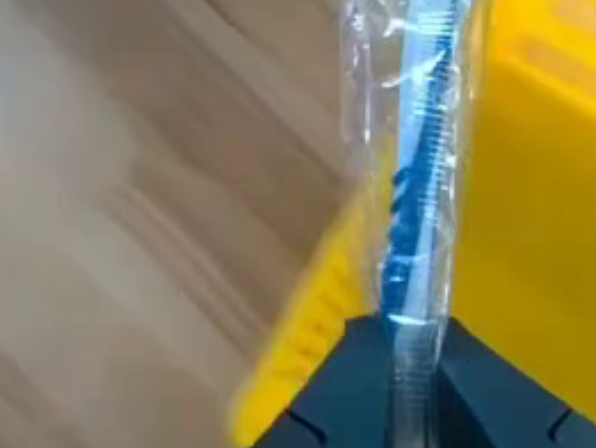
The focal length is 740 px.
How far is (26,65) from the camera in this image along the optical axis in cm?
24.1

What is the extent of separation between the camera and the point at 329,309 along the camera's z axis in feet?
0.58

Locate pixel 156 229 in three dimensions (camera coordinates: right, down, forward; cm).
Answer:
(-4.3, 0.2, 23.3)

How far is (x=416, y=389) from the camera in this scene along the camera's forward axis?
0.09 meters

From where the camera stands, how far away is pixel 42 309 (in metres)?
0.23

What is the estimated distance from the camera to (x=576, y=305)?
22.7cm

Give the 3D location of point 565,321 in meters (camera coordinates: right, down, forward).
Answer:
(0.084, 0.030, 0.227)

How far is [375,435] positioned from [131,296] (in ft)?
0.56

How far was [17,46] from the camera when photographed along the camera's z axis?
0.793 feet

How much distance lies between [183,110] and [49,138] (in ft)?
0.14

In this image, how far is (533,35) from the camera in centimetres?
21.7

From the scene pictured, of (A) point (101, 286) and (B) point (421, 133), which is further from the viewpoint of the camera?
(A) point (101, 286)

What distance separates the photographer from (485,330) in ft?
0.74

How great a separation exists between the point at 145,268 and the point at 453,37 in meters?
0.15

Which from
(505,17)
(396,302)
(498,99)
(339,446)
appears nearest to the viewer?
(339,446)

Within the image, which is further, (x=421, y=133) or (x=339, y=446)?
(x=421, y=133)

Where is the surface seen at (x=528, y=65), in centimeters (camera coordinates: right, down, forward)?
(7.3, -5.0, 23.0)

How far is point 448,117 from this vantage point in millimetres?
104

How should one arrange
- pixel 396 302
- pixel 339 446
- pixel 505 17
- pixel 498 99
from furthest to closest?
1. pixel 498 99
2. pixel 505 17
3. pixel 396 302
4. pixel 339 446

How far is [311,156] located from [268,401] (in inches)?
3.53

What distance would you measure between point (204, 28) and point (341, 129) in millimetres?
56

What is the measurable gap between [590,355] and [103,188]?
0.524 ft
